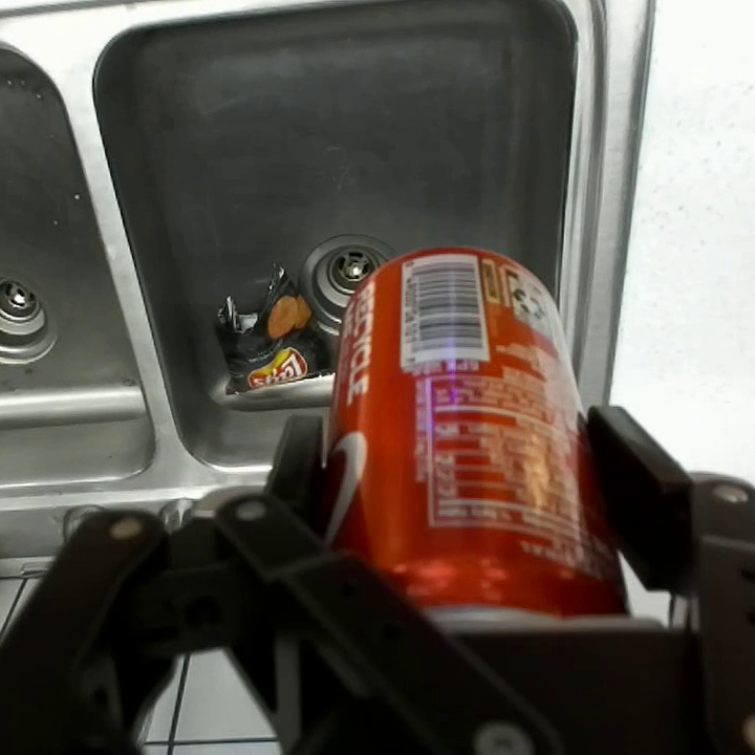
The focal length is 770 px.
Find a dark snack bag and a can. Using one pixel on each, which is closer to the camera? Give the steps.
Dark snack bag: pixel (275, 349), depth: about 77.3 cm
Can: pixel (460, 494), depth: about 12.6 cm
Comparison: 12.6 < 77.3
Closer: can
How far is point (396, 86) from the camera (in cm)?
68.2
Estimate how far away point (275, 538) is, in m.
0.110
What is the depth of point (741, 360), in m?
0.681
